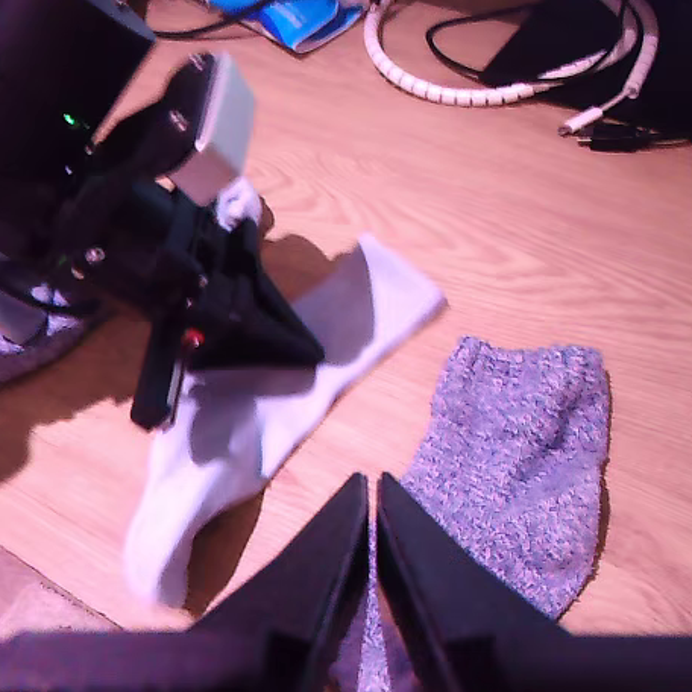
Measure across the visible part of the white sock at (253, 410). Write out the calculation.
Real span ≈ 23.2 cm
Endpoints: (125, 558), (391, 253)
Span in the image = sqrt((391 - 125)^2 + (558 - 253)^2) = 405 px
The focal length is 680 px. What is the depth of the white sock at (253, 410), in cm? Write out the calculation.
Distance = focal length * real span / span in the image = 680 * 23.2 / 405 = 39.0 cm
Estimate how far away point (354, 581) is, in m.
0.102
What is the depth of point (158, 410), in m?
0.284
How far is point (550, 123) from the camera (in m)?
0.497
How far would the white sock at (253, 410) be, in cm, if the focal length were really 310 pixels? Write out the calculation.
Distance = focal length * real span / span in the image = 310 * 23.2 / 405 = 17.8 cm
